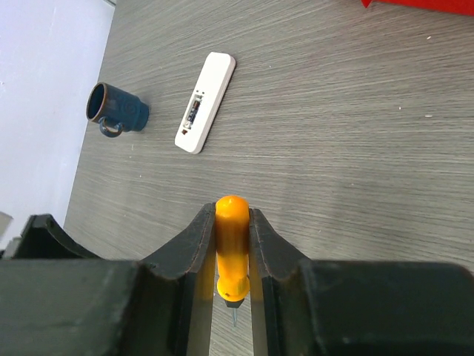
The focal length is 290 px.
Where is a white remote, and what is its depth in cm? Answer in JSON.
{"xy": [219, 64], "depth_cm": 36.1}
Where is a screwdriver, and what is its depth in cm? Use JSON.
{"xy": [232, 216], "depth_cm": 12.9}
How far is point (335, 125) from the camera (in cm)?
26.3
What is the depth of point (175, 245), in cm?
9.3
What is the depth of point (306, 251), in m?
0.259
